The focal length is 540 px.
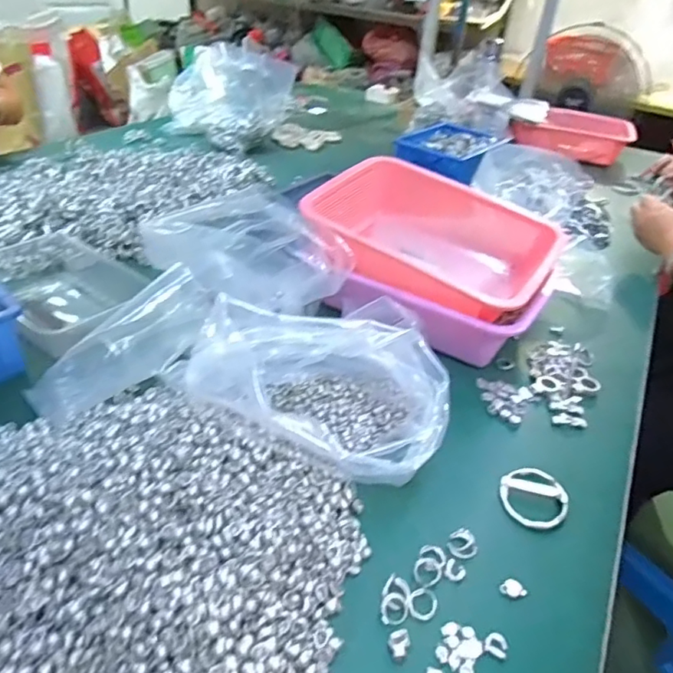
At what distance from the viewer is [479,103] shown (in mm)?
1415

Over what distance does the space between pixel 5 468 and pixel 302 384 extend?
282mm

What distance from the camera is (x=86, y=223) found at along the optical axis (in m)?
0.788

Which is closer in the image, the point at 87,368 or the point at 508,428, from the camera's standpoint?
the point at 87,368

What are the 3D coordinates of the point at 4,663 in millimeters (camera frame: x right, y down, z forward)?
(-202, 199, 326)

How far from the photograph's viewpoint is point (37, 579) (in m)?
0.356

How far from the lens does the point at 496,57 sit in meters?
1.447

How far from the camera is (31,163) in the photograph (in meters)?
0.995

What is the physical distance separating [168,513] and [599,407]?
0.480 meters

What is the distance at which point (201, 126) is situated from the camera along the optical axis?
1.244 m

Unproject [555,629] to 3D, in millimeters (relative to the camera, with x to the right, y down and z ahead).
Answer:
(163, 218, 399)

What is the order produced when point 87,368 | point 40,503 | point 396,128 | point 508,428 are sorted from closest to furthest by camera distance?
point 40,503, point 87,368, point 508,428, point 396,128

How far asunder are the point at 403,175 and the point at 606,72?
1.915m

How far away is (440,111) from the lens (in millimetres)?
1353

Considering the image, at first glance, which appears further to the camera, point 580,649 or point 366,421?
point 366,421

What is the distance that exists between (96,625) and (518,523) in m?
0.343

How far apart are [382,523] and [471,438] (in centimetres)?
14.4

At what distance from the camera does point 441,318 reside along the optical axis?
626mm

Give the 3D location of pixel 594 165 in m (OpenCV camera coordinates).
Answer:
(0.688, -0.455, 1.429)

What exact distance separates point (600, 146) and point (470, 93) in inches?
14.46

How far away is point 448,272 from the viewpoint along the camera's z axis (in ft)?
2.518

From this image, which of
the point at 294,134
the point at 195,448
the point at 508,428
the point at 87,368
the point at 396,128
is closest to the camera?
the point at 195,448
